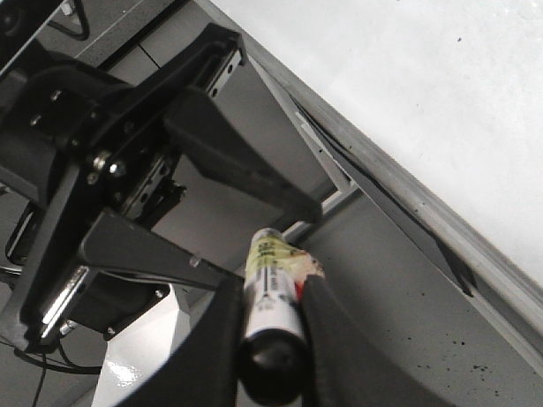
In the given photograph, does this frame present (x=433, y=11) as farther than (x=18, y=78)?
Yes

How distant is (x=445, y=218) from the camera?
26.7cm

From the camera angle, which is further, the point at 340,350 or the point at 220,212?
the point at 220,212

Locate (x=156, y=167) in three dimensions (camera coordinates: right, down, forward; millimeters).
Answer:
(-52, -16, 196)

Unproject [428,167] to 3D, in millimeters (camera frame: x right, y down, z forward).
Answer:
(100, -23, 276)

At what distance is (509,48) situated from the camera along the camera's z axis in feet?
0.704

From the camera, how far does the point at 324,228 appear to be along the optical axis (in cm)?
144.4

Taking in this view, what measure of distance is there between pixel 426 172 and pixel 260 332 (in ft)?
0.733

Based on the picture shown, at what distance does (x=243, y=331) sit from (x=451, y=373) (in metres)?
1.115

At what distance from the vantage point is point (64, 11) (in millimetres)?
192

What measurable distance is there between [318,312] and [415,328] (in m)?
1.157

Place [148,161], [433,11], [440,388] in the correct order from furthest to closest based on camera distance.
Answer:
[440,388]
[433,11]
[148,161]

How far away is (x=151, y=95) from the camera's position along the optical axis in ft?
0.598

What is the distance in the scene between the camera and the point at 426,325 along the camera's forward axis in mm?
1135

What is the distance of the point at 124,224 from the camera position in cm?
17.6

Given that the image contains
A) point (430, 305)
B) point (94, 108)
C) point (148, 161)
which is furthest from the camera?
point (430, 305)

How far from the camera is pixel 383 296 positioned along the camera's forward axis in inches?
48.50

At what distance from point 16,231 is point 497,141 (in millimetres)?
392

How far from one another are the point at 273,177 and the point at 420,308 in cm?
111.3

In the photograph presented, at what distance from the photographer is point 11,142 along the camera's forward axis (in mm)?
180

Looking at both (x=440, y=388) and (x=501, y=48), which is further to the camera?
(x=440, y=388)

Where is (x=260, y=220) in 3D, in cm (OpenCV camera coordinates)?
(-3.7, 5.4, 139.0)

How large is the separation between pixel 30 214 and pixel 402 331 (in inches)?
39.75
